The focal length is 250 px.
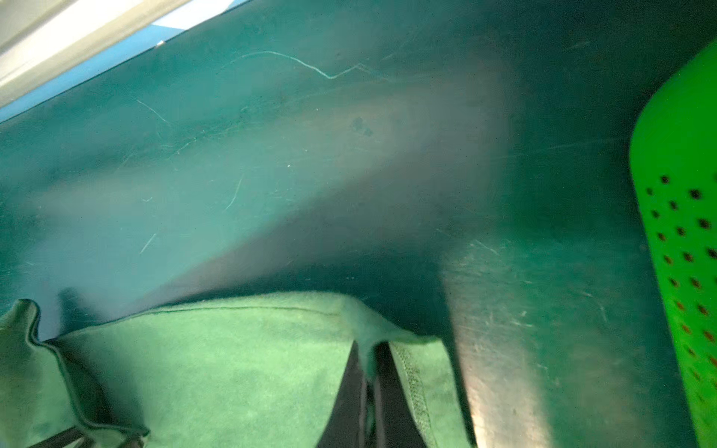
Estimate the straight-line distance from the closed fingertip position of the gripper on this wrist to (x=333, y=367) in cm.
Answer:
6.2

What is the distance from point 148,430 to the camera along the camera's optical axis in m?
0.195

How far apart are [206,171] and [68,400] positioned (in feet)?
0.655

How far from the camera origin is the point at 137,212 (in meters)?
0.197

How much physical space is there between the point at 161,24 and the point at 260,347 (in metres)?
0.203

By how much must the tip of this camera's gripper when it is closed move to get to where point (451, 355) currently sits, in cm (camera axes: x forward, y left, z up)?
(3.1, -4.7, -1.7)

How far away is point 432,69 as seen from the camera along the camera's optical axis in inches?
4.80

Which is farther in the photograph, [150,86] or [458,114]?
[150,86]

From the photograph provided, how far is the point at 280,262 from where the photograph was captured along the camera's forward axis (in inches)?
6.11

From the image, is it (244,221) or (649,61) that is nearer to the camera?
(649,61)

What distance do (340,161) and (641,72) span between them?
0.130 meters

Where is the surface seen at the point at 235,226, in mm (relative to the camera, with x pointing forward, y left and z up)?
(166, 83, -9)

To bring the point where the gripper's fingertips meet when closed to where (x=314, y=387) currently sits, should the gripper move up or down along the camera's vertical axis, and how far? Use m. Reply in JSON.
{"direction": "down", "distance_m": 0.047}

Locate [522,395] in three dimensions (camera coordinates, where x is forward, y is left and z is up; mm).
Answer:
(116, -75, -80)

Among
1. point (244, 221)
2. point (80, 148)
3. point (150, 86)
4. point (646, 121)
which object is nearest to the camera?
point (646, 121)

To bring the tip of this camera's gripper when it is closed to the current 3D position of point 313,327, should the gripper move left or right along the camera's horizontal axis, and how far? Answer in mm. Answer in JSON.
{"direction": "left", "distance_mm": 26}

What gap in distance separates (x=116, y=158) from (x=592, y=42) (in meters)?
0.309

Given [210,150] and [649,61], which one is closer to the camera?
[649,61]

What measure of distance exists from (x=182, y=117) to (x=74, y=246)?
17.1 centimetres

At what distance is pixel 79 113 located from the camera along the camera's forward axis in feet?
0.708

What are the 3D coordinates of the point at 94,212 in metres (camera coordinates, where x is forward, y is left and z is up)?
(0.216, 0.229, -0.001)

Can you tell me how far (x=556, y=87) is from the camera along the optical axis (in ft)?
0.348

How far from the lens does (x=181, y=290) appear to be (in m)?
0.184

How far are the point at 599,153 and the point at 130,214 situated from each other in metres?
0.299

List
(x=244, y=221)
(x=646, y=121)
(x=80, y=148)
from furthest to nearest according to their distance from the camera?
(x=80, y=148) > (x=244, y=221) > (x=646, y=121)

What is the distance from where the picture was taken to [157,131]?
0.186 m

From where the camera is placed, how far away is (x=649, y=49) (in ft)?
0.315
